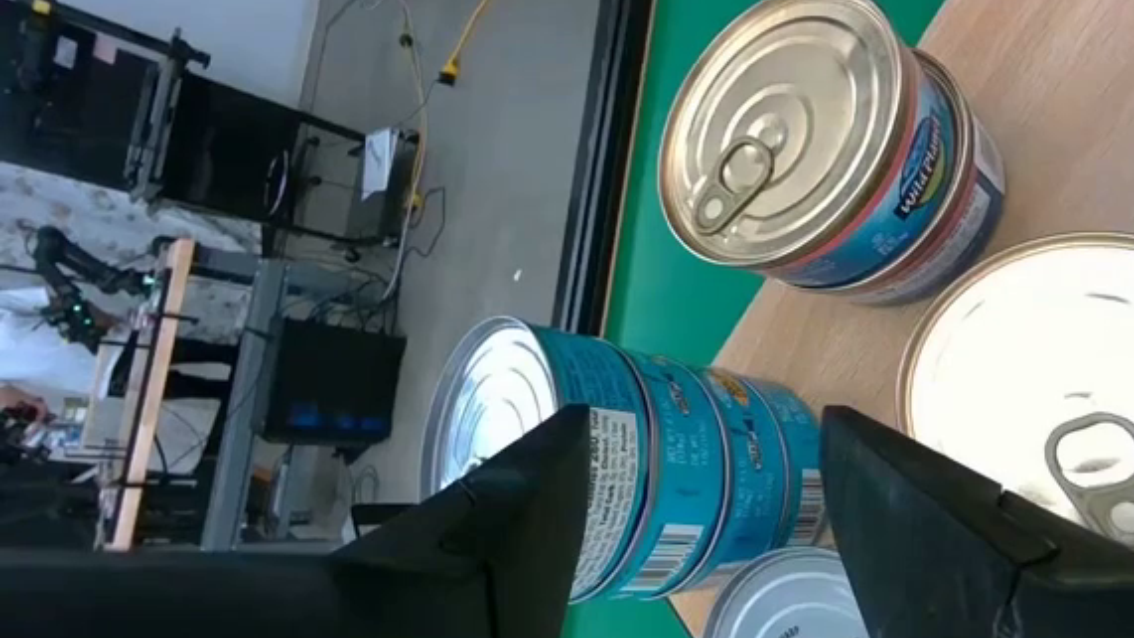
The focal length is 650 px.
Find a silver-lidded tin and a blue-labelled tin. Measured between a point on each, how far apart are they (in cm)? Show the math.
Silver-lidded tin: at (787, 635), depth ≈ 18.1 cm
Blue-labelled tin: at (686, 503), depth ≈ 18.8 cm
Gap across the image ≈ 4.6 cm
Depth gap = 18.8 − 18.1 = 0.7 cm
Total distance = √(gap across the image² + depth gap²) = √(4.6² + 0.7²) = 4.7 cm
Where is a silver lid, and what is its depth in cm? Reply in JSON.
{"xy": [779, 138], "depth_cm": 18.2}
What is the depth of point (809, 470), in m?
0.227
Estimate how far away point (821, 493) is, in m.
0.230
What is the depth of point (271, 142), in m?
3.072
